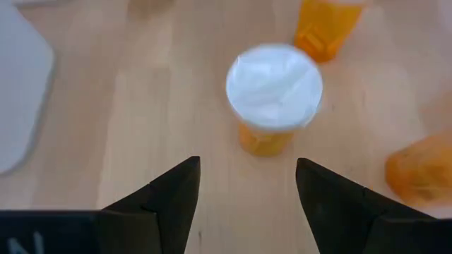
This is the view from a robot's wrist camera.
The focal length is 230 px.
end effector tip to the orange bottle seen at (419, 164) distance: 4.0 in
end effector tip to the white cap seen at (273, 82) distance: 1.7 in
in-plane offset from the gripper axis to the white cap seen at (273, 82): 0.4 in to the right / 1.6 in up
